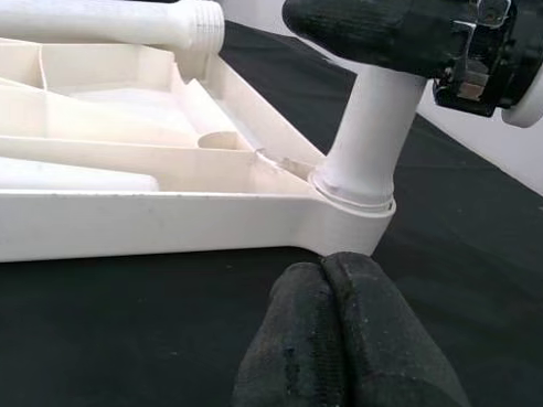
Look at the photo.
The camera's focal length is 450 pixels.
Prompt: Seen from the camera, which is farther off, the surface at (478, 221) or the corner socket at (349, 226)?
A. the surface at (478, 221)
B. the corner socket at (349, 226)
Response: A. the surface at (478, 221)

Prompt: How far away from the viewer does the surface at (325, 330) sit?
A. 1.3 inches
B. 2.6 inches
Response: B. 2.6 inches

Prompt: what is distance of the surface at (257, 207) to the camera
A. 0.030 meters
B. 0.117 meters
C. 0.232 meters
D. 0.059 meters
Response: C. 0.232 meters

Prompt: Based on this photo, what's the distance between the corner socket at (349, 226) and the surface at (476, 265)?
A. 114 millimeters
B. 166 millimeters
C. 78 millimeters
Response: A. 114 millimeters

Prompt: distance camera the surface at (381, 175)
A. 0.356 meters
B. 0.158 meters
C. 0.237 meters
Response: C. 0.237 meters

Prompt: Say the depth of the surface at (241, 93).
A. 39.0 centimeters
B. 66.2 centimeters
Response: A. 39.0 centimeters

